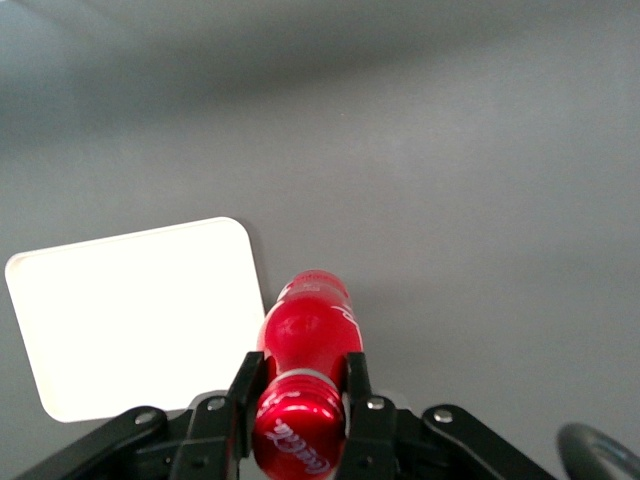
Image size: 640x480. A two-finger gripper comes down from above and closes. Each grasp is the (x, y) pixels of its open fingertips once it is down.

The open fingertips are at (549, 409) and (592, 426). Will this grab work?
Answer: No

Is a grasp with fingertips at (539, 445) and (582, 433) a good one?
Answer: Yes

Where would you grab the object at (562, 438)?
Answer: [[538, 429], [582, 446]]

